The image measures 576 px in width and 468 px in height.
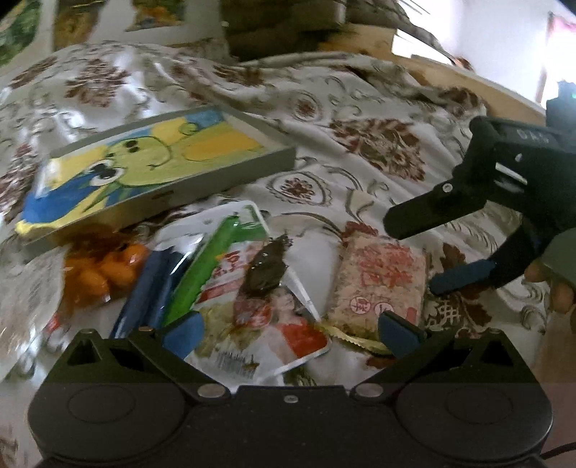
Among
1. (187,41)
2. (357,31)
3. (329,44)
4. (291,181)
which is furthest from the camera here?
(187,41)

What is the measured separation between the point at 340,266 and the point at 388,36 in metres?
0.597

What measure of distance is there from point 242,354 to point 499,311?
0.766 feet

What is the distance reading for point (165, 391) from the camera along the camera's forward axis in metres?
0.055

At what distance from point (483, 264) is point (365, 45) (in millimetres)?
611

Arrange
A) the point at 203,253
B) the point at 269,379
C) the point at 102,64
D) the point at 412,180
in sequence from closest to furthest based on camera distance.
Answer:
the point at 269,379 → the point at 203,253 → the point at 412,180 → the point at 102,64

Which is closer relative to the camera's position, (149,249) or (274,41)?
(149,249)

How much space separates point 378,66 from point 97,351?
24.01 inches

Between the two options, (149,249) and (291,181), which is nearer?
(149,249)

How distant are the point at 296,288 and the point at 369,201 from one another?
0.448ft

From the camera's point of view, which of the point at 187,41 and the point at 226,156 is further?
the point at 187,41

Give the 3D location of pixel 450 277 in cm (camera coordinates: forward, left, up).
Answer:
(19.6, -13.2, -2.4)

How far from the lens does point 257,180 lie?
1.073 ft

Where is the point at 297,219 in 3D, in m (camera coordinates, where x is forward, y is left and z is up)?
(0.263, -0.006, 0.029)

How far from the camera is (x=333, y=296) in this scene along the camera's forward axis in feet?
0.658

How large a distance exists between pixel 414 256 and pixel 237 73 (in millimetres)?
646

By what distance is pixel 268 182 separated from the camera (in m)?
0.322

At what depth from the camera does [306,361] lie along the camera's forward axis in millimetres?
179

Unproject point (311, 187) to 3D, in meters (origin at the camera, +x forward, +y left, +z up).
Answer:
(0.307, -0.024, 0.070)

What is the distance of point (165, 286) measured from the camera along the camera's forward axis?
17.4cm

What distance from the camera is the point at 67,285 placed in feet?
0.509

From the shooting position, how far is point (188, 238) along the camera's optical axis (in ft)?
0.703

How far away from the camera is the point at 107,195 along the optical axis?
28.6 cm
